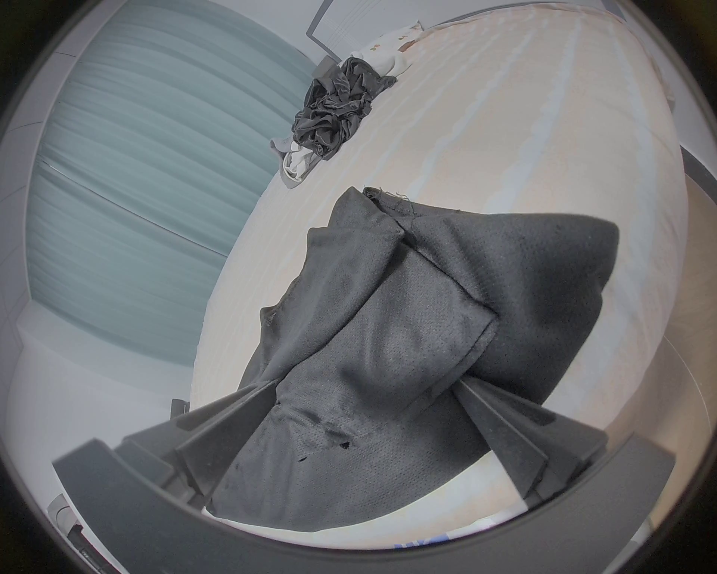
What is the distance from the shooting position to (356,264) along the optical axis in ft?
0.422

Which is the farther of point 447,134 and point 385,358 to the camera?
point 447,134

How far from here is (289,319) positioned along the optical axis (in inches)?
7.34

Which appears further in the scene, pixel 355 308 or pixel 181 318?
pixel 181 318

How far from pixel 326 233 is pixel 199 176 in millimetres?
1631

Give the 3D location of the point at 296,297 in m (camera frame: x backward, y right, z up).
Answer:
(-0.190, -0.062, -0.010)

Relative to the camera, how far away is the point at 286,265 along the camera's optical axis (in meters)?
0.271

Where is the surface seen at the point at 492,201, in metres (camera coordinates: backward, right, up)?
(-0.093, 0.078, 0.050)

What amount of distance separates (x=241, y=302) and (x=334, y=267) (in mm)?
372

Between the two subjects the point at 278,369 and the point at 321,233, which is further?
the point at 321,233

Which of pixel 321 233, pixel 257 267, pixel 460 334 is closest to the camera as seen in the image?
pixel 460 334

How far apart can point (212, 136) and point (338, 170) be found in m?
1.491

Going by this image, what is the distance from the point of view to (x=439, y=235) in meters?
0.097

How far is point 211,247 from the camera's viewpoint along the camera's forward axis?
4.503ft

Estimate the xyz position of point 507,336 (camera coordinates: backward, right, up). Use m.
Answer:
(-0.066, 0.061, -0.020)

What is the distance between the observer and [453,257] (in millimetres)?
90

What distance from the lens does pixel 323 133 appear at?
0.301m

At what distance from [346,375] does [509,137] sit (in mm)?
194

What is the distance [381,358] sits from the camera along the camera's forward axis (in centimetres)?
9.5

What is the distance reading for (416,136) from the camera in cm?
17.0

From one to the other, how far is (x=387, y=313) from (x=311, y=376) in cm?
6.8

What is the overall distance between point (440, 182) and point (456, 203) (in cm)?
2.7

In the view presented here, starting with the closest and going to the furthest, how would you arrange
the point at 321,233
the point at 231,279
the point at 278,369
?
1. the point at 278,369
2. the point at 321,233
3. the point at 231,279
